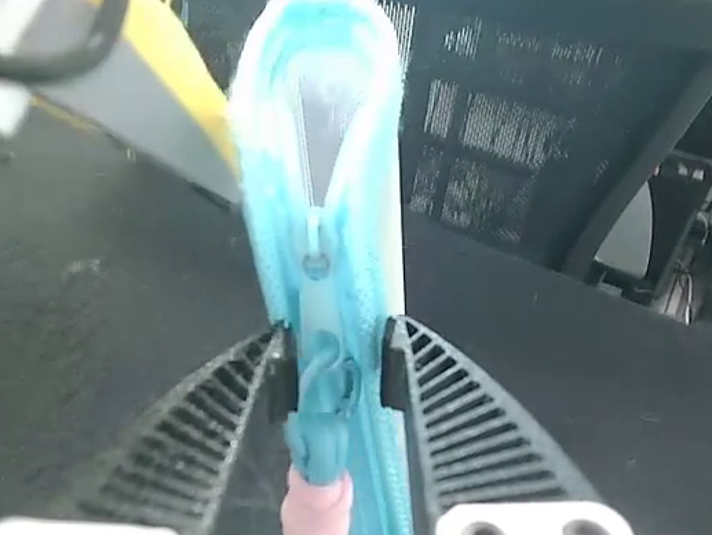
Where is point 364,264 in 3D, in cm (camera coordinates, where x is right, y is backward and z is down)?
(0.2, -12.6, -0.1)

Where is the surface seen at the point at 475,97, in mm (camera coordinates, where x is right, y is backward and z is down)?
(90, -464, -127)

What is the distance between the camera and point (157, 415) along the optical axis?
3.92 inches

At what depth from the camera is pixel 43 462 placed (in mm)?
288

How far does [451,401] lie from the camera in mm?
102

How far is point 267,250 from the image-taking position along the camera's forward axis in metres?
0.12

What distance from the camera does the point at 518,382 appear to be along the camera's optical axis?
0.34m

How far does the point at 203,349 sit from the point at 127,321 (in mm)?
52

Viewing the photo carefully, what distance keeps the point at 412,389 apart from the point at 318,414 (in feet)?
0.13

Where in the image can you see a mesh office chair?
[574,124]

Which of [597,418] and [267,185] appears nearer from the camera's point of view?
[267,185]

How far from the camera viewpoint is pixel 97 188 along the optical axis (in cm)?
47.3

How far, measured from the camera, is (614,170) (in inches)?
17.50

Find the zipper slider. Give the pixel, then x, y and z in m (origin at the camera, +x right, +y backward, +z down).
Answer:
(316, 255), at (-0.008, -0.123, -0.002)

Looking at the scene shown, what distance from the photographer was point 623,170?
0.44 meters

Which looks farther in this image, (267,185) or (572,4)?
(572,4)

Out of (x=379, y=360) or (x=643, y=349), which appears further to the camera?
(x=643, y=349)

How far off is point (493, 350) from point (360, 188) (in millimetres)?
262

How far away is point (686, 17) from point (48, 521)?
0.39m
